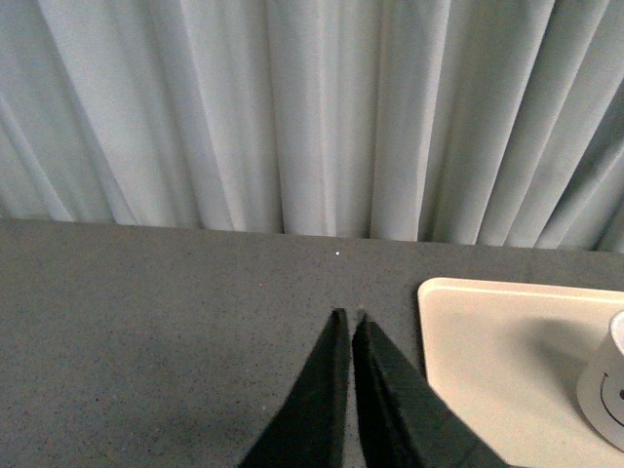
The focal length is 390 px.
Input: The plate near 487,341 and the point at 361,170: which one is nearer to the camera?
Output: plate near 487,341
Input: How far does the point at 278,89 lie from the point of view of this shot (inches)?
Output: 18.5
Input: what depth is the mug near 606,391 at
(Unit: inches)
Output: 12.2
